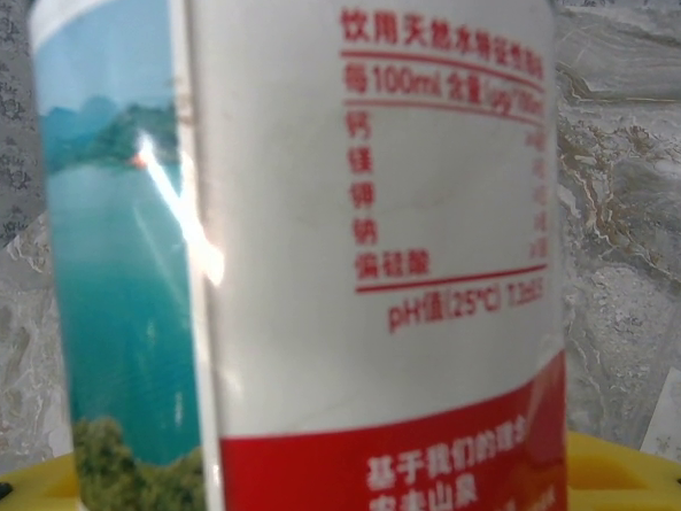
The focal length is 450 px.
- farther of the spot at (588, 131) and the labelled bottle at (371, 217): the spot at (588, 131)
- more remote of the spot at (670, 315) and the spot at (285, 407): the spot at (670, 315)
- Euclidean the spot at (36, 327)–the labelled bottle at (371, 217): 48.4 centimeters
